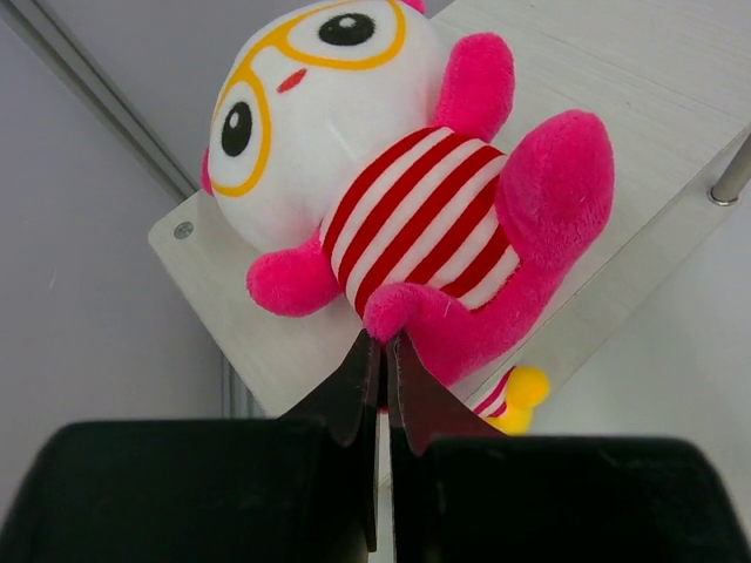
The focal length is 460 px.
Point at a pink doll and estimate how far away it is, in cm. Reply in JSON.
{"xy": [350, 163], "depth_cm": 16.1}
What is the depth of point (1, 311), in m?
0.348
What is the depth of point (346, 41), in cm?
16.8
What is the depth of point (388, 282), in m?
0.153
